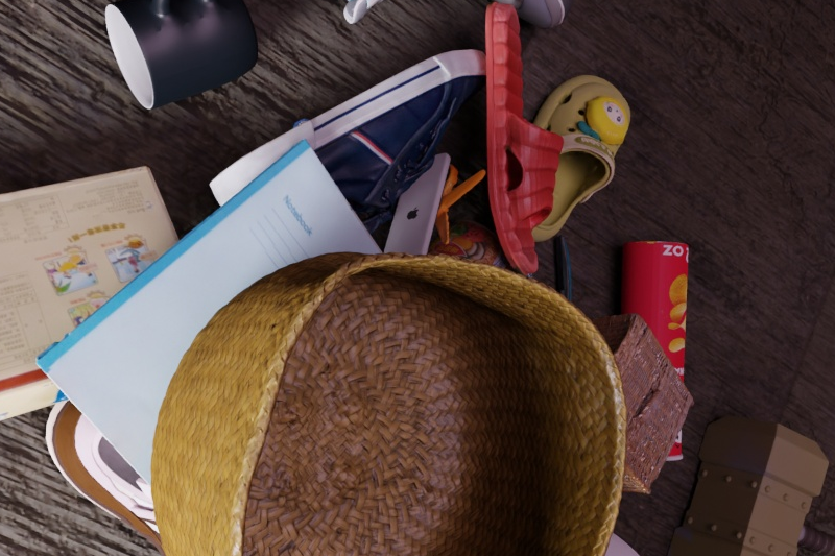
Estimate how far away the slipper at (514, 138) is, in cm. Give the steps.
Opposite edges: (514, 9), (518, 271)
Real size across the view ≈ 23.7 cm
Size in the image = √((518 - 514)² + (271 - 9)²) = 262 px
Focal length ≈ 960 px
Distance from the camera = focal length × real size / size in the image = 960 × 23.7 / 262 = 86.8 cm
